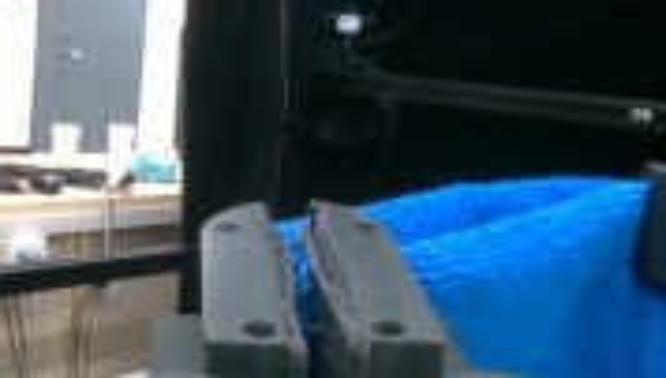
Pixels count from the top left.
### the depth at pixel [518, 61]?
roughly 134.4 cm

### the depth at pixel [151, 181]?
roughly 181.4 cm

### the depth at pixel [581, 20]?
roughly 127.7 cm

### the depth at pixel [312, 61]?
roughly 149.5 cm

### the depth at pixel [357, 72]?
roughly 148.3 cm

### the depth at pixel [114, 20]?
roughly 499.5 cm

